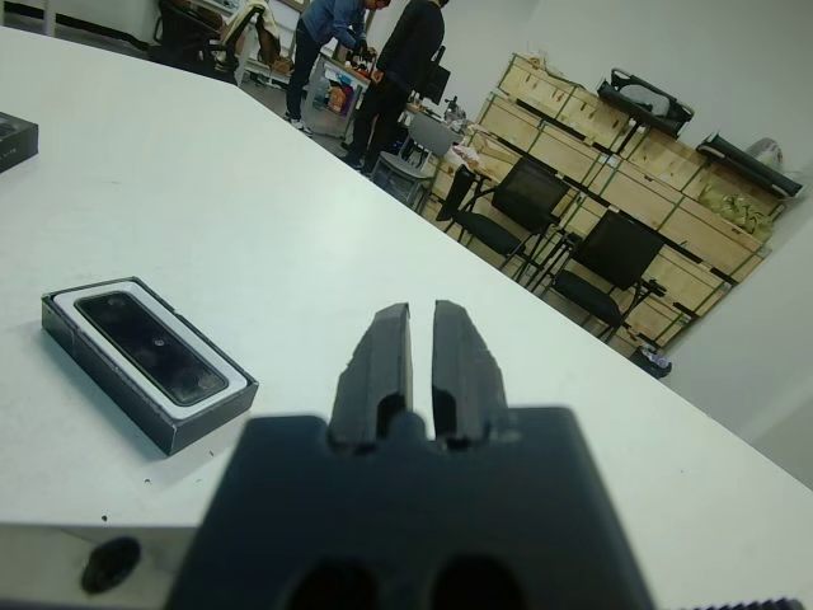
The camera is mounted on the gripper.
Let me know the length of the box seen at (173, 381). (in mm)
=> I make the box seen at (173, 381) about 108 mm.
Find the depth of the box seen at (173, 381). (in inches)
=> I'd estimate 7.2 in.
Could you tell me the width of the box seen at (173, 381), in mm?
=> That'd be about 53 mm.
